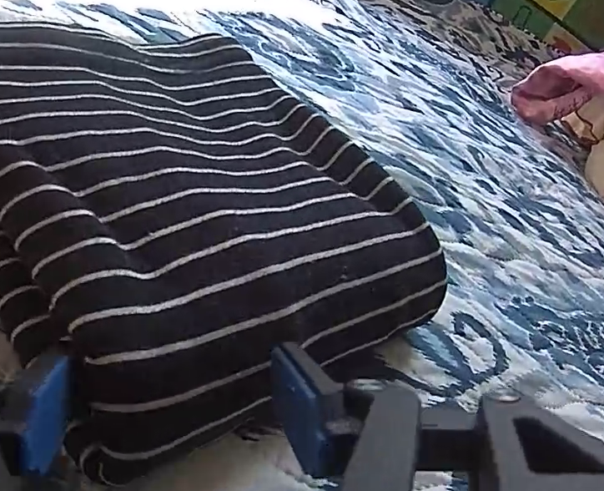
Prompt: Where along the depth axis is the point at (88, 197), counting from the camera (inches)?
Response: Approximately 6.8 inches.

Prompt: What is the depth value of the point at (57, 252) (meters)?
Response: Depth: 0.156 meters.

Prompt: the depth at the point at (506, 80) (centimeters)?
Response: It's about 110.7 centimeters away.

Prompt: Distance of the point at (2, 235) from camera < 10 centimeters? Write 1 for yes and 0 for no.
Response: 0

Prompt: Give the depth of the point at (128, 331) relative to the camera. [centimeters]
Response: It's 14.7 centimeters away.

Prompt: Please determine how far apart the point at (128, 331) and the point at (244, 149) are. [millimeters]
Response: roughly 113 millimeters

